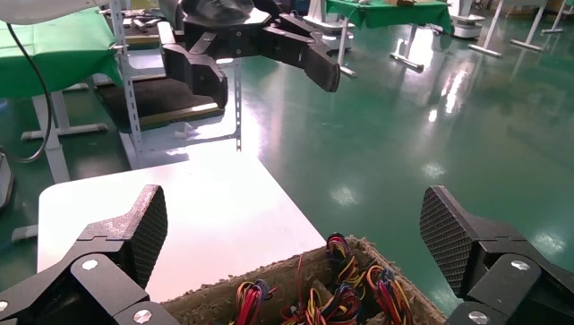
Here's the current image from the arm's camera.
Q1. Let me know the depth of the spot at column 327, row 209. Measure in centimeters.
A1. roughly 204.6cm

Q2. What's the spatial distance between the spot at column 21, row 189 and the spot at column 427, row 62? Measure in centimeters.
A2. roughly 398.3cm

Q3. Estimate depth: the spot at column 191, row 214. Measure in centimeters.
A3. roughly 92.1cm

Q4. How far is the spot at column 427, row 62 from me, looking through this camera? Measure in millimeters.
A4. roughly 4365mm

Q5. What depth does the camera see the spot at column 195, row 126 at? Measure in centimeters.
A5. roughly 186.1cm

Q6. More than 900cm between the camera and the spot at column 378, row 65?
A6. no

